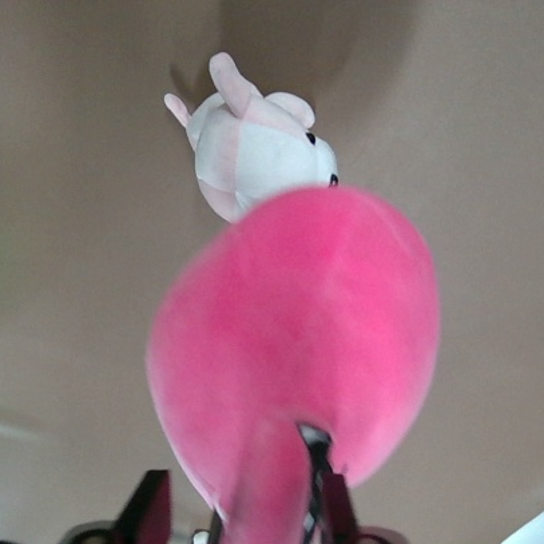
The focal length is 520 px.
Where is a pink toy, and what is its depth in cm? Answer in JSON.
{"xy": [306, 336], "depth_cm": 16.6}
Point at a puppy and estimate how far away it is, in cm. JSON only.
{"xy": [253, 134], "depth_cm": 36.9}
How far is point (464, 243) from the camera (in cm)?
53.3
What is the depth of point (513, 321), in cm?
58.0
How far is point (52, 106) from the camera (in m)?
0.520
